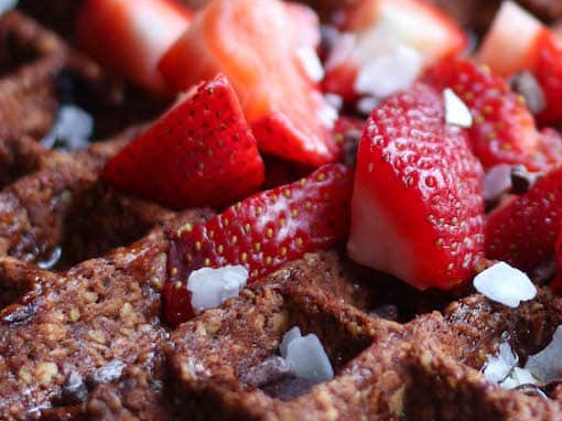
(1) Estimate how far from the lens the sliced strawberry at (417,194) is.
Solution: approximately 38.5 centimetres
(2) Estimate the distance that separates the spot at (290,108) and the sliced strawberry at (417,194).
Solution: approximately 3.0 centimetres
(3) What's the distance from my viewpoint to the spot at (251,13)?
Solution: approximately 41.8 centimetres
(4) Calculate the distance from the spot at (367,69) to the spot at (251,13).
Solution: approximately 1.8 centimetres
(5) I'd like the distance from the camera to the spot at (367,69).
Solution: approximately 41.7 centimetres
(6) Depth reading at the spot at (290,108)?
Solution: approximately 40.6 centimetres
